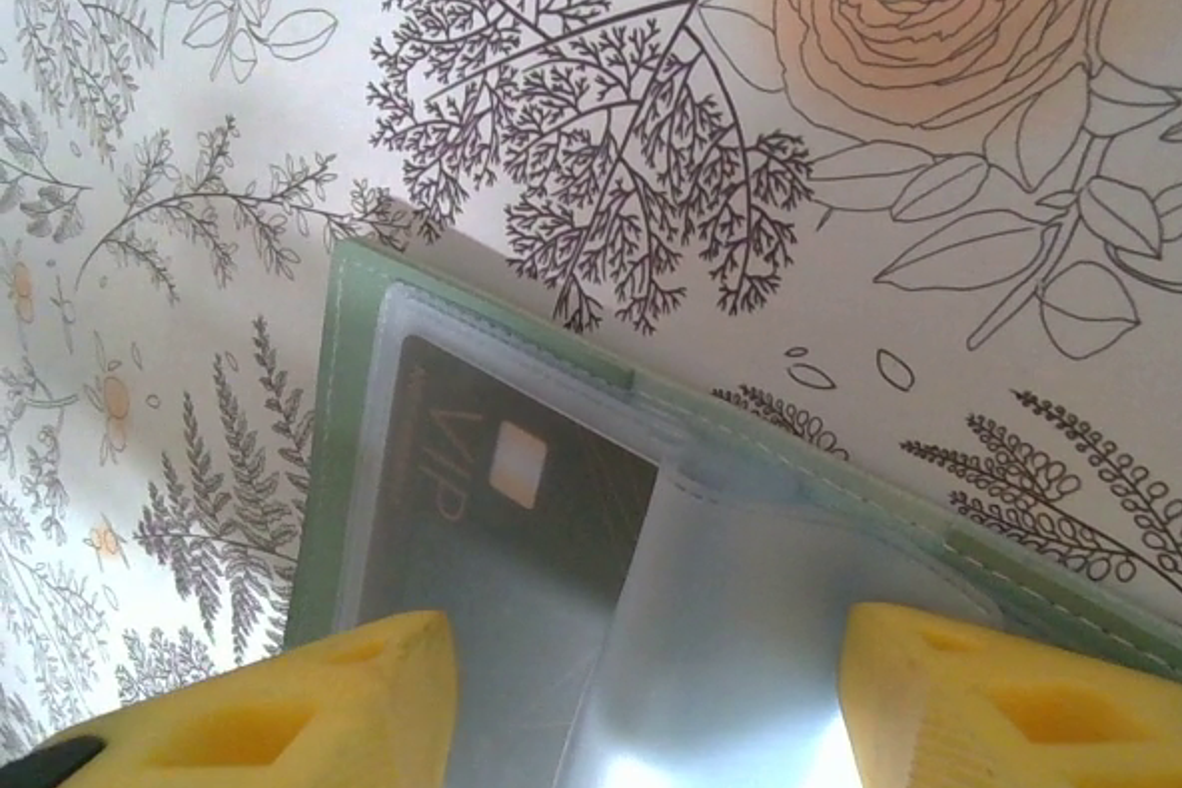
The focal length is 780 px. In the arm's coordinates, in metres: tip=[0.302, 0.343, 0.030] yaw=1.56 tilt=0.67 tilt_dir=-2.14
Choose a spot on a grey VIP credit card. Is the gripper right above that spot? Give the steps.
Grey VIP credit card: at (512, 507)
Going straight down, the gripper lands at: (681, 623)
Gap right in the picture ≈ -0.030 m
Gap up in the picture ≈ 0.010 m
Picture right, in the arm's axes = (cos(yaw), sin(yaw)) = (cos(1.56), sin(1.56)) = (0.011, 1.000)
Picture up, in the arm's axes = (-sin(yaw), cos(yaw)) = (-1.000, 0.011)
Move = gap right × picture right + gap up × picture up = -0.030 × (0.011, 1.000) + 0.010 × (-1.000, 0.011) = (-0.010, -0.030) m
New position = tip + move = (0.302, 0.343) + (-0.010, -0.030) = (0.292, 0.313) m
Distance to move = √((-0.010)² + (-0.030)²) = 0.032 m
Lined up (within 0.02 m)? 0.032 ≥ 0.02, so no
